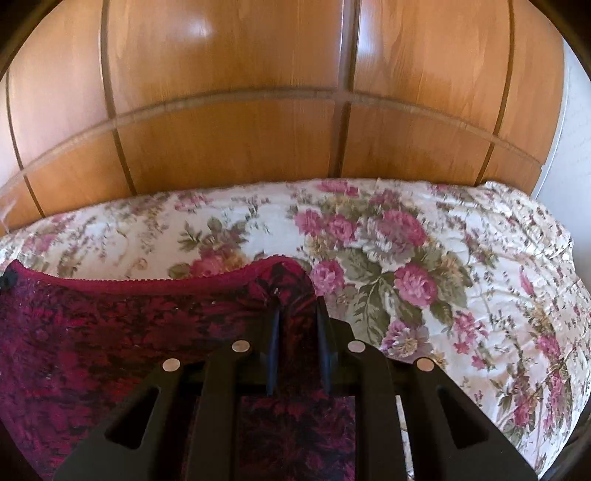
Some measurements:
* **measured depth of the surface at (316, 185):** 33.9 cm
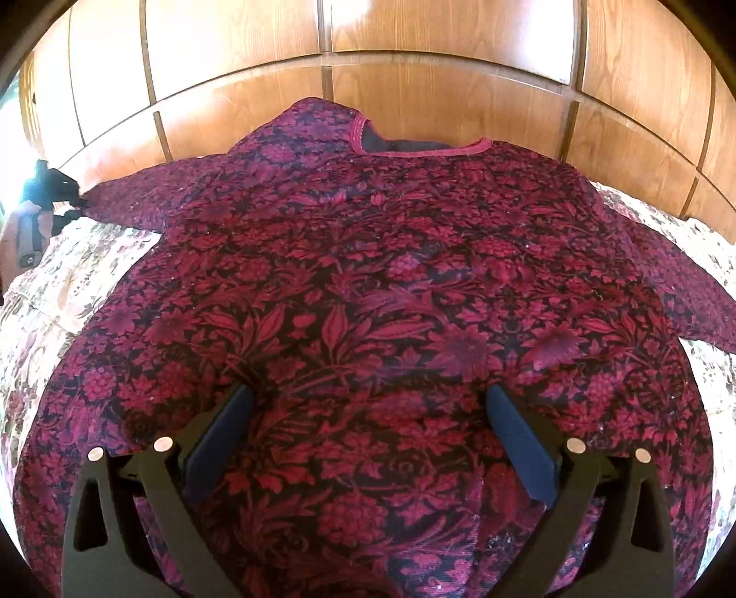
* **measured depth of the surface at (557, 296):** 12.9 cm
